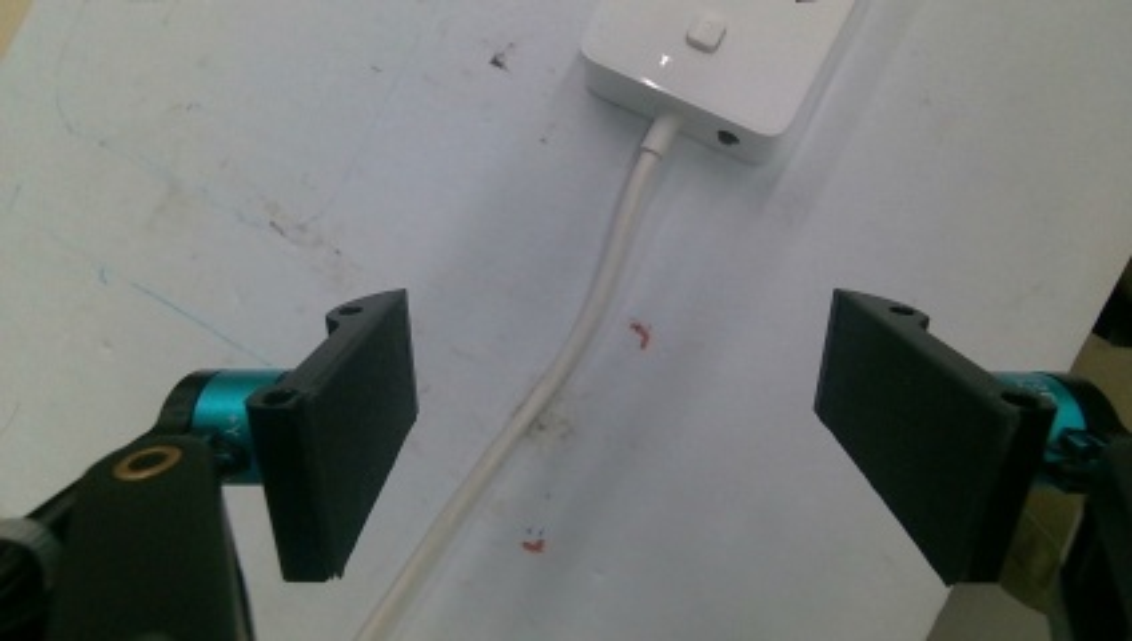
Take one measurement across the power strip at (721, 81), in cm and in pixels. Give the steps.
True size ≈ 8.6 cm
Edges: (588, 81), (815, 81)
Size in pixels = 815 − 588 = 227 px
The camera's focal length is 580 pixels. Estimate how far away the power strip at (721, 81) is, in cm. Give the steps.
Distance = focal length × true size / size in pixels = 580 × 8.6 / 227 = 22.0 cm
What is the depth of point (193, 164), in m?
0.278
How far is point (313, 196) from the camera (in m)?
0.266
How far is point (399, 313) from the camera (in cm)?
10.6
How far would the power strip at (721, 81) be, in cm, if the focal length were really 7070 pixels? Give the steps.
Distance = focal length × true size / size in pixels = 7070 × 8.6 / 227 = 267.9 cm
